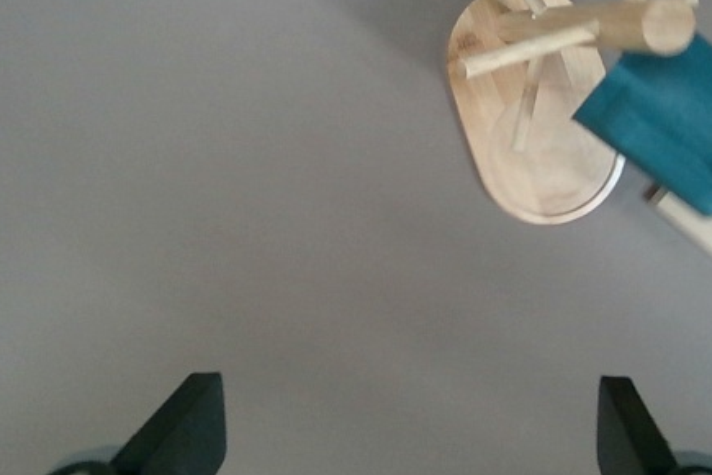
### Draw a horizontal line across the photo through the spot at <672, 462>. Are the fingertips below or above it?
above

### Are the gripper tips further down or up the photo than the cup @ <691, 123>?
down

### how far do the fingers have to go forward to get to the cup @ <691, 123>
6.0 inches

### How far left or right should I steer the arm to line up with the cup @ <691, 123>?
right 5.0 inches

